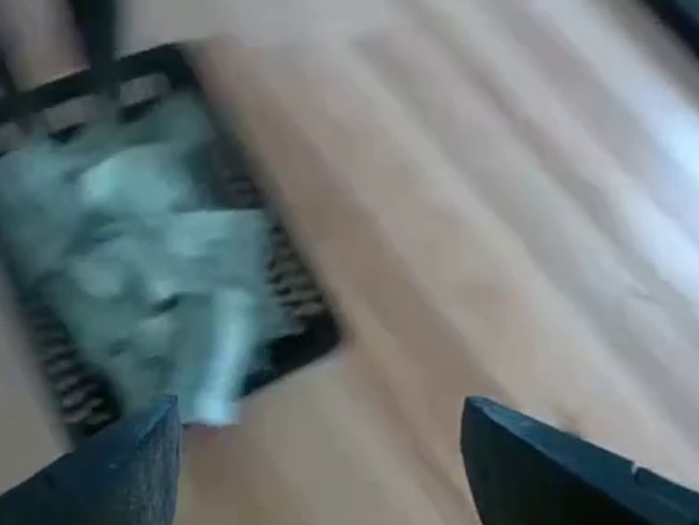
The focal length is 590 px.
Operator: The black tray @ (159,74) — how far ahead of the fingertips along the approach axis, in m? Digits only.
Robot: 0.187
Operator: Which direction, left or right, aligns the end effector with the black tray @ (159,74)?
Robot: left
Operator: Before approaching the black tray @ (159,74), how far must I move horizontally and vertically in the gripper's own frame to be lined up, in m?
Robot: left: 0.063, up: 0.065
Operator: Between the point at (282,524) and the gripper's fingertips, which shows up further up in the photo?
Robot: the gripper's fingertips
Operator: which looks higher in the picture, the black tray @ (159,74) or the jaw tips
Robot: the black tray @ (159,74)
